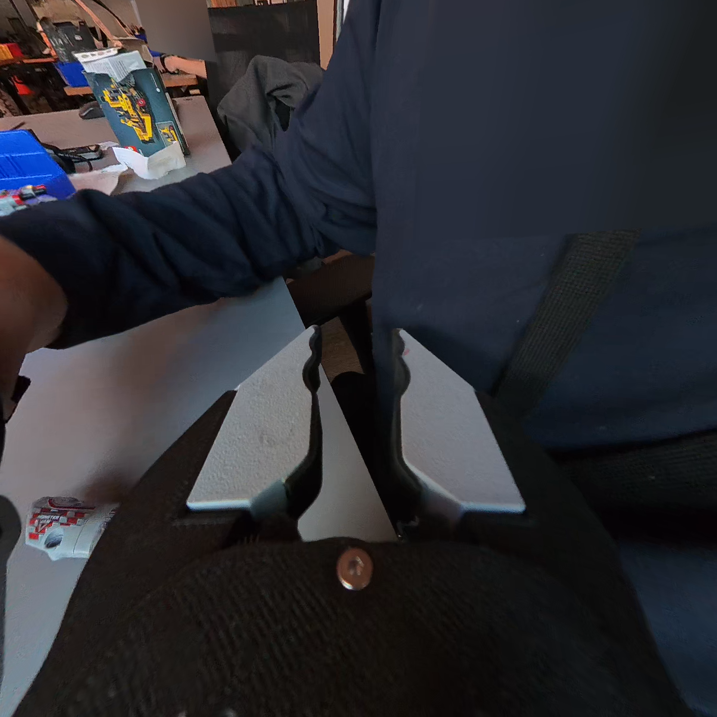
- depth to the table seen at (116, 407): 8.6 in
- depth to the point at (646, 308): 4.2 in
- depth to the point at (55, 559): 5.8 in
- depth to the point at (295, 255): 11.8 in
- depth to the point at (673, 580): 5.4 in
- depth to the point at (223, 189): 9.9 in
